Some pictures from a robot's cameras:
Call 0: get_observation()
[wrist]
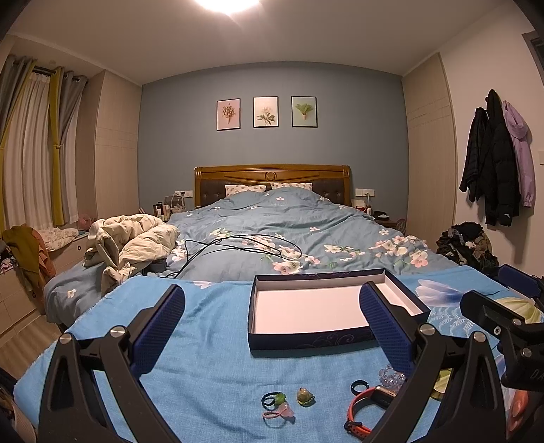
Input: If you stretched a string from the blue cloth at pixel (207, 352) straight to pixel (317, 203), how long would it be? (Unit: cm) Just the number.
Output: 189
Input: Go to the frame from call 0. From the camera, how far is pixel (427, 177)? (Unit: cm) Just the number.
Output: 194
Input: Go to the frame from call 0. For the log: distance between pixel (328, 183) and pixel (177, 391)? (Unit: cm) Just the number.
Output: 238
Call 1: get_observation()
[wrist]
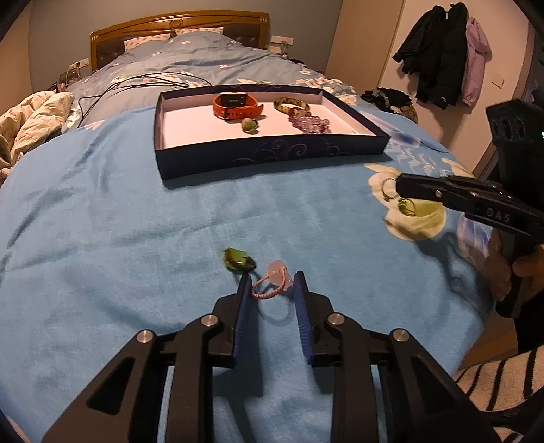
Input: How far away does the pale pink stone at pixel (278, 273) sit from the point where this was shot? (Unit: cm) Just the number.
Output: 13
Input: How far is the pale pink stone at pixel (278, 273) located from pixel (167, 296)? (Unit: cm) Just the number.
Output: 7
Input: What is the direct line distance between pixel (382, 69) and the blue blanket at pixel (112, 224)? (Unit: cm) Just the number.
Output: 226
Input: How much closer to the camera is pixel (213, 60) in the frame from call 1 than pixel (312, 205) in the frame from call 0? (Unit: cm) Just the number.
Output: 102
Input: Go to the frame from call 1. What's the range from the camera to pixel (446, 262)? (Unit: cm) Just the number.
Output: 17
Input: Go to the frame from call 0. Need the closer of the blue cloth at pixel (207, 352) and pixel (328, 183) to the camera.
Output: blue cloth at pixel (207, 352)
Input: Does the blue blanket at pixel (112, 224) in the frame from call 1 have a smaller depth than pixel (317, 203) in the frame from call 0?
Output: Yes
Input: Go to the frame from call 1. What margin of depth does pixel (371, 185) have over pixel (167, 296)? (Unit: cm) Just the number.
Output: 11
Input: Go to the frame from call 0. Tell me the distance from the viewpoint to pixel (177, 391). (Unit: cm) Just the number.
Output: 18
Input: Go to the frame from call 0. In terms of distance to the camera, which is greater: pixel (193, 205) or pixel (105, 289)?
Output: pixel (193, 205)
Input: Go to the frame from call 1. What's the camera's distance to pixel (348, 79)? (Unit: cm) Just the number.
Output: 191
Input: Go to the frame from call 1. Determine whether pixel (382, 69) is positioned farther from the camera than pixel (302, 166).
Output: Yes
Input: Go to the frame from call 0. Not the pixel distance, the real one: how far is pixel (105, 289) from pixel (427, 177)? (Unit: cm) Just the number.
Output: 278
